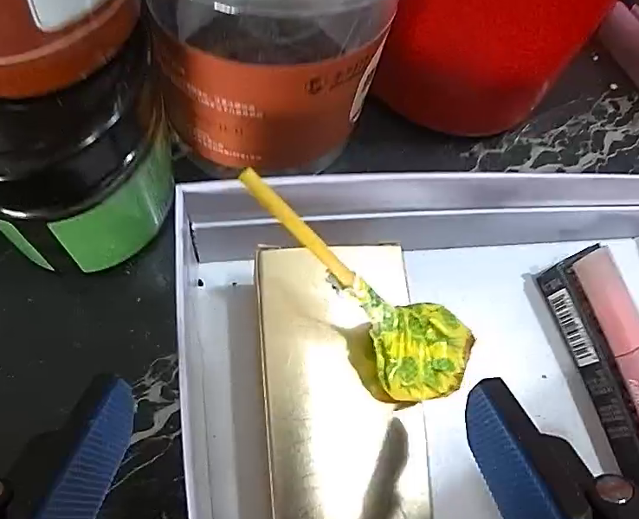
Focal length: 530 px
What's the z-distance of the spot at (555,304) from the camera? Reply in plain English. The camera is separated from the spot at (555,304) by 19.6 cm.
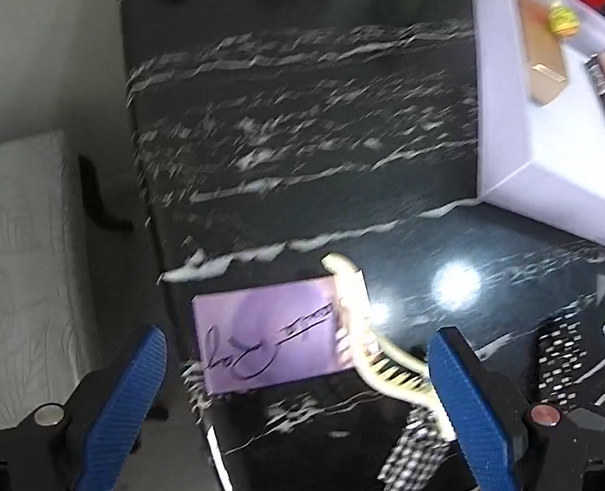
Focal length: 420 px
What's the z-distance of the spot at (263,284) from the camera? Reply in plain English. The camera is separated from the spot at (263,284) by 22.8 cm.
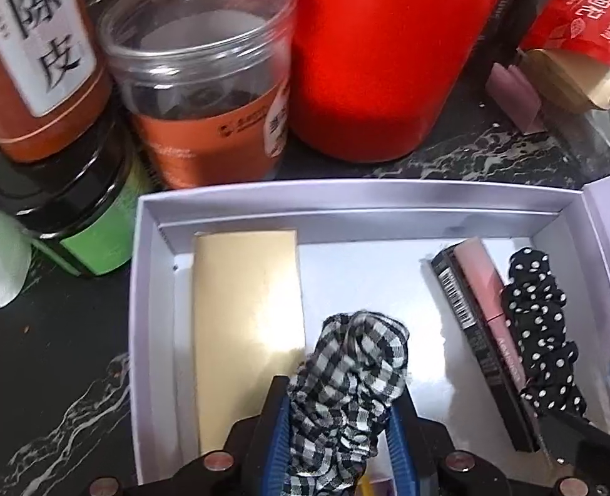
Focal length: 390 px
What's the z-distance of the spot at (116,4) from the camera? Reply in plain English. The camera is separated from the spot at (116,4) by 10.9 cm.
